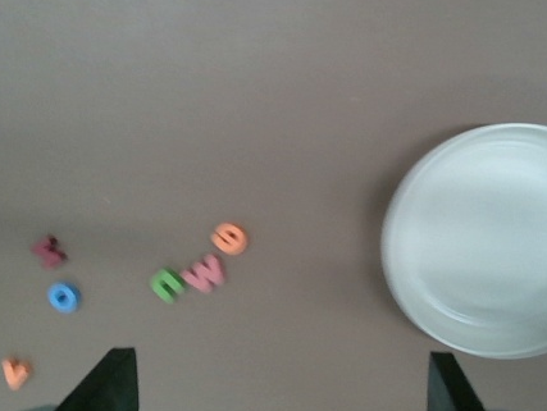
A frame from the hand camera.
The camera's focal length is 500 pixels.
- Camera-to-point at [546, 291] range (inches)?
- Around 16.1 in
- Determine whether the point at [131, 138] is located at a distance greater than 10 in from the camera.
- Yes
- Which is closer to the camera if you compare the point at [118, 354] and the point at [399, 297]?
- The point at [118, 354]
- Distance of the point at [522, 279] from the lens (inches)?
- Around 16.2 in
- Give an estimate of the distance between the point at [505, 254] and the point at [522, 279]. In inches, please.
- Around 1.1 in
